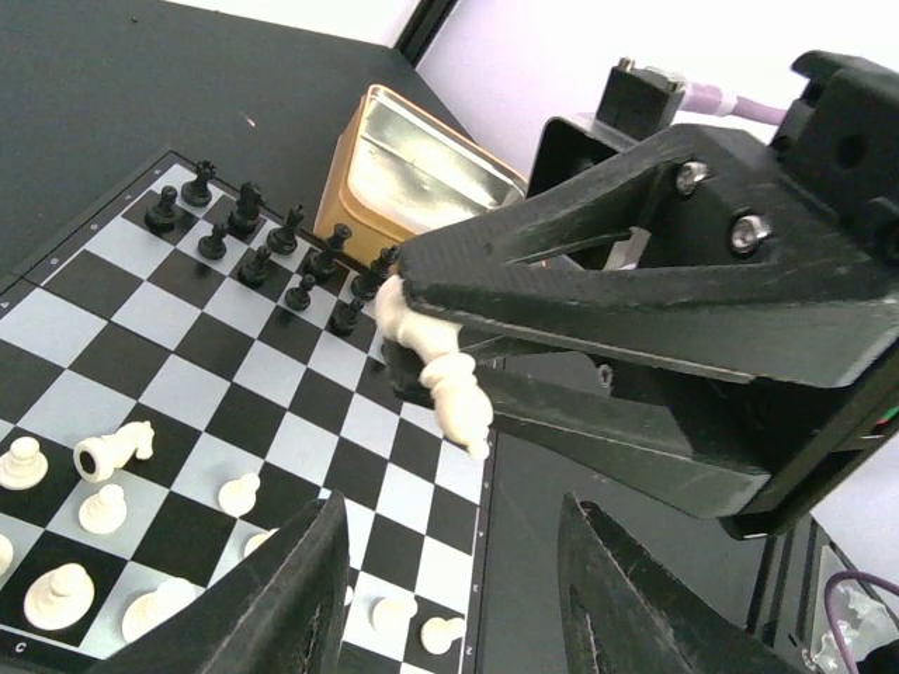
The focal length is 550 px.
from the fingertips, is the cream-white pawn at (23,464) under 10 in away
yes
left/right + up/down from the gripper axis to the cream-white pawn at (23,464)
left by 6.4 in / down by 2.3 in
